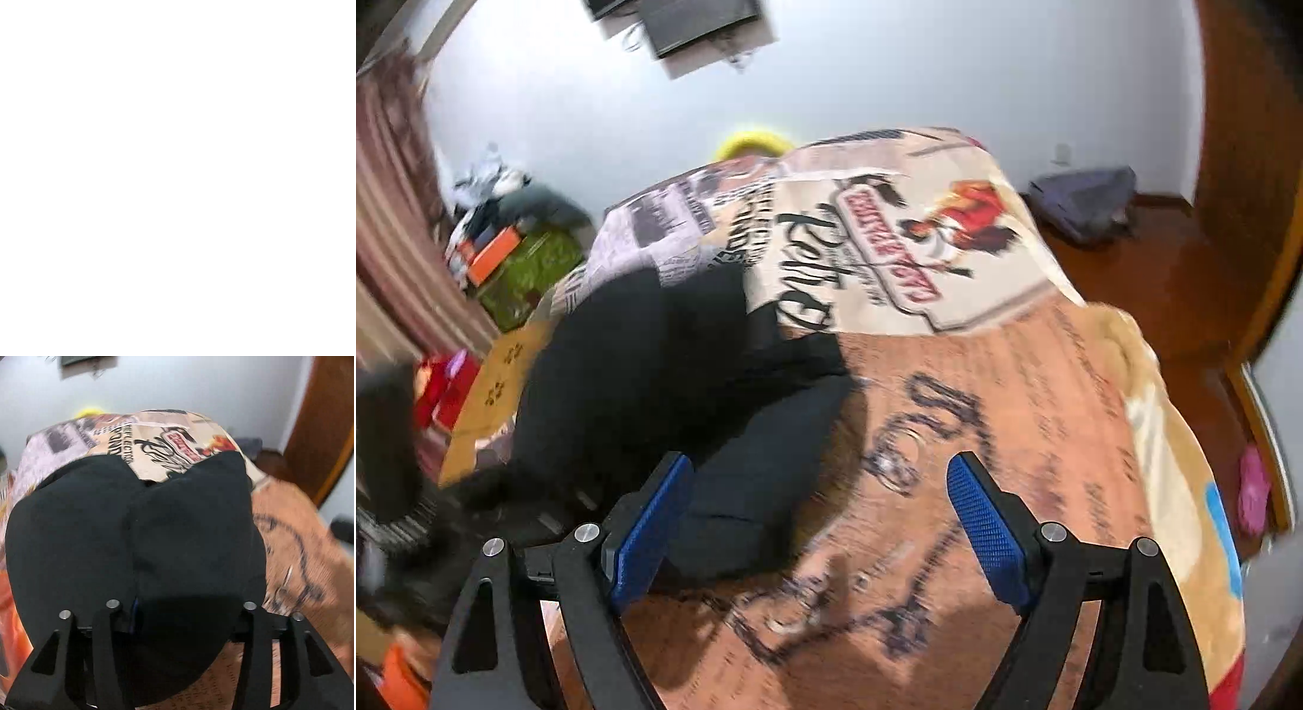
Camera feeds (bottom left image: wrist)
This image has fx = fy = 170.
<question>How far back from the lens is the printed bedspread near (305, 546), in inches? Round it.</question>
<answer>~8 in.</answer>
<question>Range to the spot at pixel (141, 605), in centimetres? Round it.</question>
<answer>~8 cm.</answer>
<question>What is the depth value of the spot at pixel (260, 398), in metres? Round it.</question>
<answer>~1.10 m.</answer>
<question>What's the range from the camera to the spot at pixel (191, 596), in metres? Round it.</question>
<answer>~0.08 m.</answer>
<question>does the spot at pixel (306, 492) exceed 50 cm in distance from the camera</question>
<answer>Yes.</answer>
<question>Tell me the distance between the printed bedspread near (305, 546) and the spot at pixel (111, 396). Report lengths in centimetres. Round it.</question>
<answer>~138 cm.</answer>
